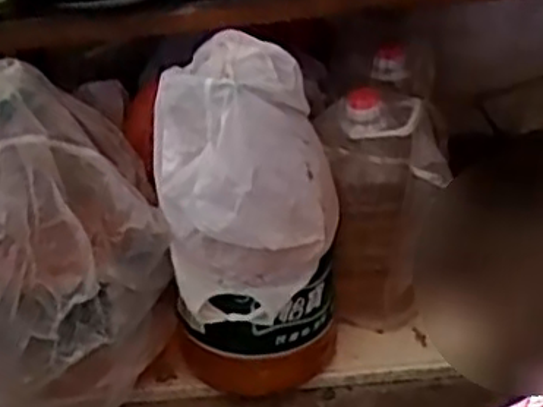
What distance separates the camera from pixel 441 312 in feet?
4.181

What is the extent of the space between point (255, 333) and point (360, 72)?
0.470m

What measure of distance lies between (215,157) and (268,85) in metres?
0.116

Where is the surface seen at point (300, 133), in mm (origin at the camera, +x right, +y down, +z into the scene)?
(36, -86, 1006)

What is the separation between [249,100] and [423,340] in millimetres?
512

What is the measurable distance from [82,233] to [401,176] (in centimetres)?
43.0

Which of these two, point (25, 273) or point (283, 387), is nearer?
point (25, 273)

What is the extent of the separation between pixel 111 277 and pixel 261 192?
0.236 metres

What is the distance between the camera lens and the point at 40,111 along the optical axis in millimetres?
959

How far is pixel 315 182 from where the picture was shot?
1.013 m

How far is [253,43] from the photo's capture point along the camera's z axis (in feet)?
3.107

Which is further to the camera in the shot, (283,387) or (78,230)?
(283,387)

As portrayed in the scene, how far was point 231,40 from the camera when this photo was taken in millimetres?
957

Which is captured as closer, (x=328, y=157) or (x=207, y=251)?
(x=207, y=251)

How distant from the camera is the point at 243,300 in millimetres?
1016

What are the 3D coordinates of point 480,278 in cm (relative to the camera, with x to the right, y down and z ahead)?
(31.8, 11.4, 123.2)

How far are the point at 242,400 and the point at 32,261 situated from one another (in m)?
0.364

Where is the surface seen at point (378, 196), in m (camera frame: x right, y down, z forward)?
(0.150, -0.009, 1.140)

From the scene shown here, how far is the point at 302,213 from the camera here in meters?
0.970

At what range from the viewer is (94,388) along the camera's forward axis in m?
1.039

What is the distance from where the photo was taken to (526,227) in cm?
122.8
